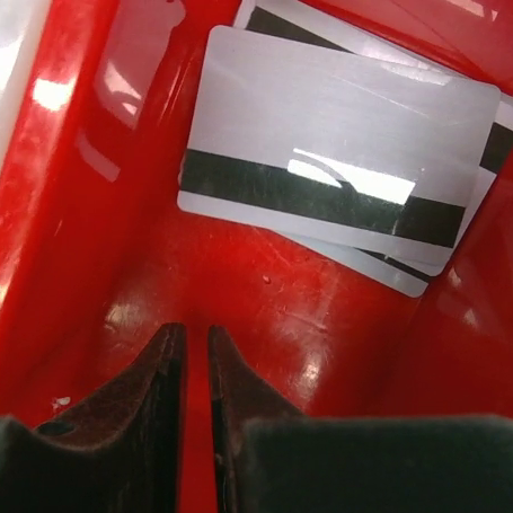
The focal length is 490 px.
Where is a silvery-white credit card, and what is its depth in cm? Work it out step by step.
Pixel: (338, 140)
Endpoints: (195, 115), (475, 177)
Size in the image = √((475 − 195)² + (177 − 115)²) = 287 px
Actual size ≈ 8.5 cm
Distance = focal length × actual size ÷ size in the image = 490 × 8.5 ÷ 287 = 14.5 cm
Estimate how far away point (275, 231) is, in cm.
15.2
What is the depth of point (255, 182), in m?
0.15
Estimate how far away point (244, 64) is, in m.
0.14
